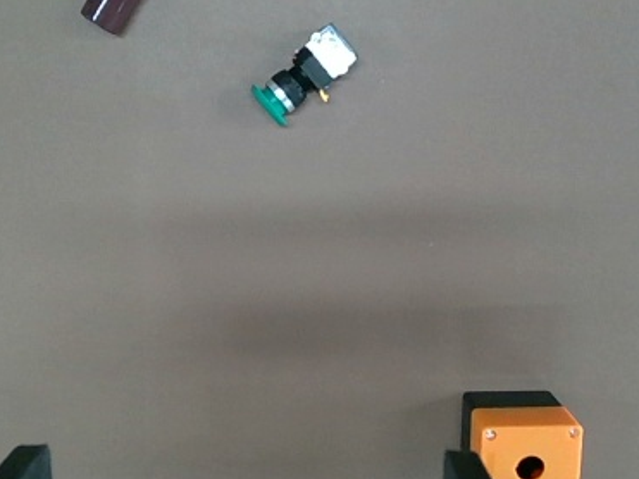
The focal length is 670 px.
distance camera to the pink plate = not found
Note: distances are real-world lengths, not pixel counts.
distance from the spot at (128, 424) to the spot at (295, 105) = 30.5 centimeters
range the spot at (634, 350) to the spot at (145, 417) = 41.5 centimeters
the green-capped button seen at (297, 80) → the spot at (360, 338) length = 21.6 centimeters
